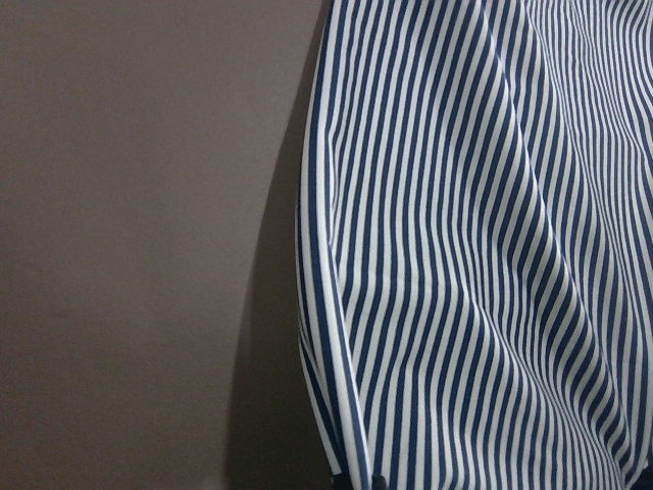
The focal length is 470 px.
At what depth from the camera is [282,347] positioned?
176mm

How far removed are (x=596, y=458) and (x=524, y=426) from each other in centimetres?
5.6

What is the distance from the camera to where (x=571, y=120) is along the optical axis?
0.268 metres

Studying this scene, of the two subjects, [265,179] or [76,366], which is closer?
[76,366]

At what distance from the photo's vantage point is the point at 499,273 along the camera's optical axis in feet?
0.738

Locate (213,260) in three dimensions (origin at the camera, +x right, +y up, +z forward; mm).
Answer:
(-41, -5, 170)

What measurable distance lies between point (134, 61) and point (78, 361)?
0.105 metres

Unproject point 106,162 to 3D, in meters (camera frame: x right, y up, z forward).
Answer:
(-0.074, 0.029, 0.159)

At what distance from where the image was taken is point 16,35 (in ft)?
0.504

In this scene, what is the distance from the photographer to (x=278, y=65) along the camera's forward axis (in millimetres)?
196

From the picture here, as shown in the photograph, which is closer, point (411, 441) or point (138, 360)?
point (138, 360)

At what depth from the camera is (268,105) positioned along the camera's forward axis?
0.191m

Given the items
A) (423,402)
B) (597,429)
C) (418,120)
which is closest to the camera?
(423,402)

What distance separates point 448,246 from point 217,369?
0.112m

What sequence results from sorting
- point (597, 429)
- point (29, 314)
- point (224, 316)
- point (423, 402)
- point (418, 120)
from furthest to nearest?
1. point (597, 429)
2. point (418, 120)
3. point (423, 402)
4. point (224, 316)
5. point (29, 314)

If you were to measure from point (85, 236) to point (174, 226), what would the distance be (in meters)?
0.028

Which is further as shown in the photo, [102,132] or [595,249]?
[595,249]

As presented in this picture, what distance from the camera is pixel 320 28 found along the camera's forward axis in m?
0.209

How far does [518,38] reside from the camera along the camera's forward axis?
255 millimetres

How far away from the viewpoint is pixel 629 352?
0.822ft

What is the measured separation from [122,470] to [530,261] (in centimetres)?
19.3

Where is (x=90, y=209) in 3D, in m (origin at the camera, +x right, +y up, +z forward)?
(-0.077, 0.012, 0.155)

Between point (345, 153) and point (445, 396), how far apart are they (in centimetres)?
10.9
